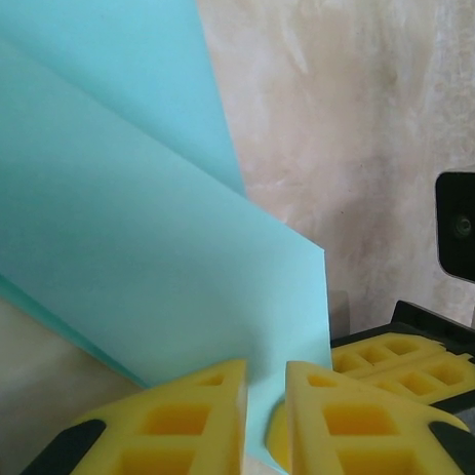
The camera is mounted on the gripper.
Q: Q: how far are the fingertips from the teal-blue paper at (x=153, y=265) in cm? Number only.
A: 3.9
